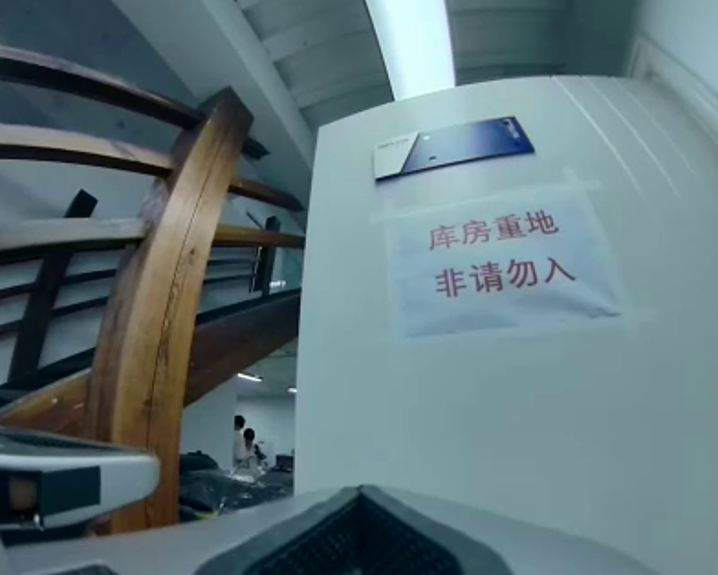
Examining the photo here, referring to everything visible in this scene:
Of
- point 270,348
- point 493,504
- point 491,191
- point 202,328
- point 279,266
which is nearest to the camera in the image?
point 493,504

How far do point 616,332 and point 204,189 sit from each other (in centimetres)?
85.0

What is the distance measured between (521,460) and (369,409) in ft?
0.616

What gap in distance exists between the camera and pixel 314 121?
1184 millimetres

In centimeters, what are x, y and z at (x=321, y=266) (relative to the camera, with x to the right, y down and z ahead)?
(-6.0, -3.5, 45.1)

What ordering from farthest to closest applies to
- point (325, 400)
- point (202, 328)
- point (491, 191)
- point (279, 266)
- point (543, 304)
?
point (279, 266) > point (202, 328) > point (491, 191) > point (325, 400) > point (543, 304)

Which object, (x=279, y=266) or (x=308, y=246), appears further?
(x=279, y=266)

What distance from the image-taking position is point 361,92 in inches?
42.36

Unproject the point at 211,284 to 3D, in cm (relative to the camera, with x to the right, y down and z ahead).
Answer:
(-144.7, -6.6, 257.6)

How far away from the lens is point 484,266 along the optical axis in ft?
1.147

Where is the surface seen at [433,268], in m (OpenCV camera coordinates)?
(0.101, -0.028, 0.375)

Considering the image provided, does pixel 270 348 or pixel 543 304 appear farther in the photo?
pixel 270 348

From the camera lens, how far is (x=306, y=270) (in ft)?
1.510

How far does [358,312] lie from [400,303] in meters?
0.061

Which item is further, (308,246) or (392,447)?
(308,246)

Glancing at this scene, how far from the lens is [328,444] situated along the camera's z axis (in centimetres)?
31.5

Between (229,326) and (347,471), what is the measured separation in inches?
27.66

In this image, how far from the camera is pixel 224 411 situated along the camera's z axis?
2396mm

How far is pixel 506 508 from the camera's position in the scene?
213 mm

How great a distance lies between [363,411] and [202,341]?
617 millimetres

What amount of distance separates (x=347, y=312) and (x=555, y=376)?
280 millimetres

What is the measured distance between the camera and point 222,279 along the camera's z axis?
8.825 feet

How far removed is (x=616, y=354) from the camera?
0.243 metres
